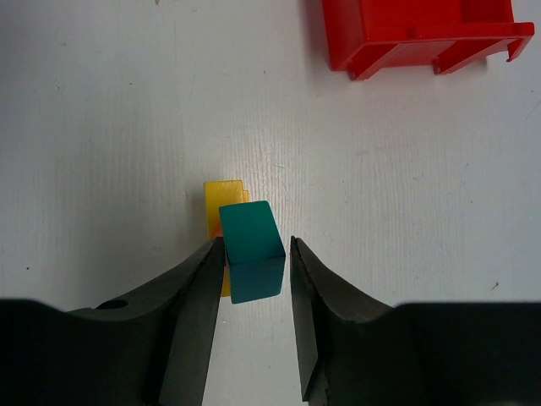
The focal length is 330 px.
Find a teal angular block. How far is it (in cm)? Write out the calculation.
Location: (254, 247)
Edges: (248, 203), (261, 298)
Size in pixels = √((261 − 248)² + (298 − 203)²) = 96 px
True size ≈ 4.4 cm
Distance from the camera = focal length × true size / size in pixels = 330 × 4.4 / 96 = 15.1 cm
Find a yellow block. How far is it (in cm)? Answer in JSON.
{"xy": [222, 192], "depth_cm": 21.3}
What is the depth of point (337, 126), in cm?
29.7
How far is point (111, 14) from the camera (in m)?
0.26
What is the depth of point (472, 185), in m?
0.33
